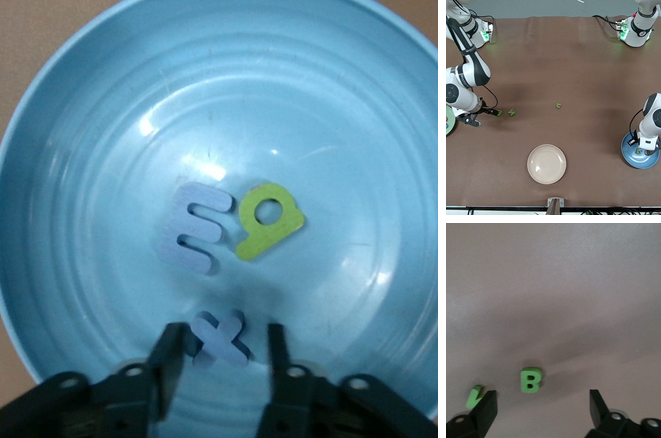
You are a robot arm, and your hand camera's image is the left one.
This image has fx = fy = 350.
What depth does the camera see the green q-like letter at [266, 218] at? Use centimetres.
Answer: I'd say 15.2 centimetres.
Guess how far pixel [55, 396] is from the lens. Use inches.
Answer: Roughly 4.1 inches from the viewpoint.
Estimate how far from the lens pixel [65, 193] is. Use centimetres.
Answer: Looks like 15.9 centimetres.
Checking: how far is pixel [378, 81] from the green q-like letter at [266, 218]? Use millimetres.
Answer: Roughly 72 millimetres in a straight line.
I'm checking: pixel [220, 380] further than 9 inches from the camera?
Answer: No.
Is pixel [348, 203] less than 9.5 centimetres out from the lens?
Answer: No.
